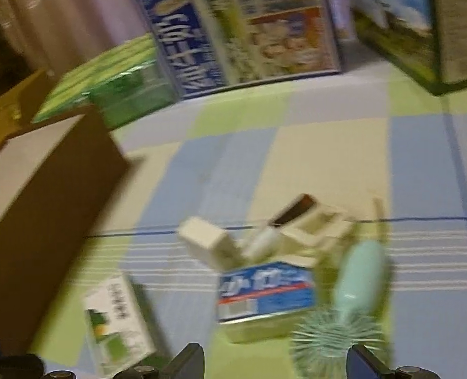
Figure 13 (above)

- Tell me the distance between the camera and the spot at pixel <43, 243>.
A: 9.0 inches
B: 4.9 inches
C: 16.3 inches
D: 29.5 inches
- C: 16.3 inches
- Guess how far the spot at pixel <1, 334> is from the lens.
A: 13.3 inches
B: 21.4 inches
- A: 13.3 inches
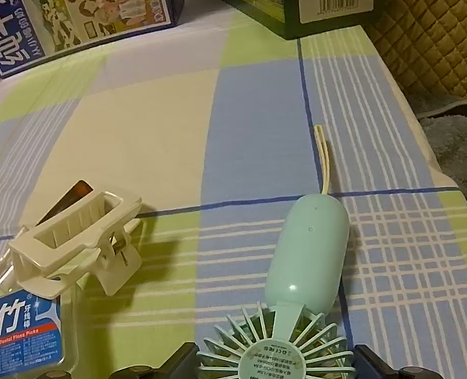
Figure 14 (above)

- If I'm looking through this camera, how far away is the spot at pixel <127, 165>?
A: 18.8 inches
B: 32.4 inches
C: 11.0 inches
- C: 11.0 inches
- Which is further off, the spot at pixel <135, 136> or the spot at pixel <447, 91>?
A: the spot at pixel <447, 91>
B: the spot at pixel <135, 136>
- A: the spot at pixel <447, 91>
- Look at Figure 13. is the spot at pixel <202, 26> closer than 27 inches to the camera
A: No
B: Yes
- B: Yes
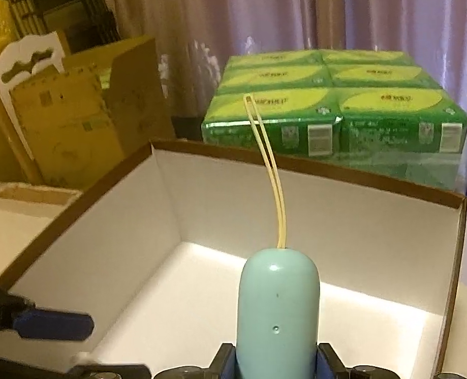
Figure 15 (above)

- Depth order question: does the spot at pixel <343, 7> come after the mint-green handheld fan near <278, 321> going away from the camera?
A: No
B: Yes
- B: Yes
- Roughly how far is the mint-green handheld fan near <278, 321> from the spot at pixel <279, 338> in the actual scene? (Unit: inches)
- 0.2 inches
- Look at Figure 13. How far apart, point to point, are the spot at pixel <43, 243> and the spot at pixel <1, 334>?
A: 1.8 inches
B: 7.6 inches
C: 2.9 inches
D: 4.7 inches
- D: 4.7 inches
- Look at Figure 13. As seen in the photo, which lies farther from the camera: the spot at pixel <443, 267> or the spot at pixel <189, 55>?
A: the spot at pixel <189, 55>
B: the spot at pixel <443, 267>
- A: the spot at pixel <189, 55>
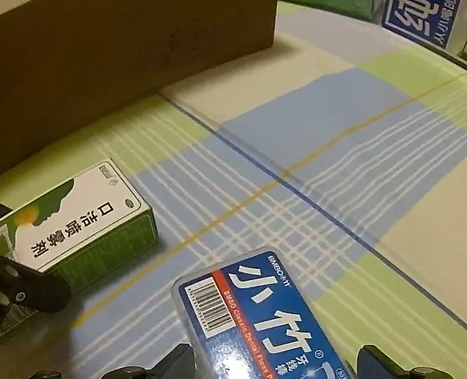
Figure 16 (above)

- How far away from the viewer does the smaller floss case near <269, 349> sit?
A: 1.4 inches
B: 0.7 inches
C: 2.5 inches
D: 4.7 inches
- D: 4.7 inches
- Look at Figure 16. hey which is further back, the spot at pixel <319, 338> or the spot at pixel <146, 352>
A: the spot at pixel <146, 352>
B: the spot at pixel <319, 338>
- A: the spot at pixel <146, 352>
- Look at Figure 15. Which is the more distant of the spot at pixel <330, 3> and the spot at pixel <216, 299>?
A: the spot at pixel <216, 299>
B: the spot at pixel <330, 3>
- B: the spot at pixel <330, 3>
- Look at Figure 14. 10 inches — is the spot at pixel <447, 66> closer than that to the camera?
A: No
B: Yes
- A: No
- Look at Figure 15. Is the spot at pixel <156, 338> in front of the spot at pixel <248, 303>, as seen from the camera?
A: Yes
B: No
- B: No
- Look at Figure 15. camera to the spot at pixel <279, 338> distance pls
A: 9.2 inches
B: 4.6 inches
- B: 4.6 inches
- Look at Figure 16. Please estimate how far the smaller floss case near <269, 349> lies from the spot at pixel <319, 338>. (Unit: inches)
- 0.7 inches
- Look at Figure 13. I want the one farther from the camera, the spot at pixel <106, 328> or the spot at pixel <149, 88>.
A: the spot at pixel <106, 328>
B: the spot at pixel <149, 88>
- B: the spot at pixel <149, 88>
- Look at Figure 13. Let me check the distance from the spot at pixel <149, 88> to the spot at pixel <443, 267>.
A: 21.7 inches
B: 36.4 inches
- A: 21.7 inches
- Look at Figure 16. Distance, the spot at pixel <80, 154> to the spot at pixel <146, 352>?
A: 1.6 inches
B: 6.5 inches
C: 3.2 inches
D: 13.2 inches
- B: 6.5 inches
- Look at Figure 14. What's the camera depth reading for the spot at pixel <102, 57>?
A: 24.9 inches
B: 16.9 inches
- B: 16.9 inches
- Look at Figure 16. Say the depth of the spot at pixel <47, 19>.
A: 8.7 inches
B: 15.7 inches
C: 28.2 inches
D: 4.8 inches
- A: 8.7 inches
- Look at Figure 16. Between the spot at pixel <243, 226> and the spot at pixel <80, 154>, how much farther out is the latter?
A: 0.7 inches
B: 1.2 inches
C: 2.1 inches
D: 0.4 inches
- C: 2.1 inches
